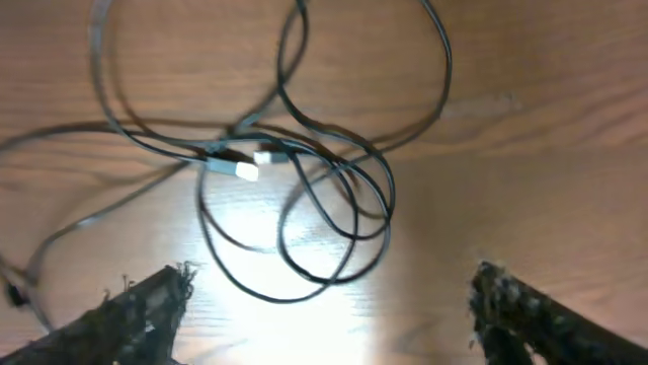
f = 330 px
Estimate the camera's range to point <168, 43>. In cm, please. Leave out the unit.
26.5
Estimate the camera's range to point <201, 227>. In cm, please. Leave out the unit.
31.3
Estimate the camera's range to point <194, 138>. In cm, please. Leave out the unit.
28.8
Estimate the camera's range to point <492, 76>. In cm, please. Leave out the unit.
28.4
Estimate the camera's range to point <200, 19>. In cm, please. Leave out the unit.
26.2
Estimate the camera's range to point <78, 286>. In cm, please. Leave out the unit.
32.5
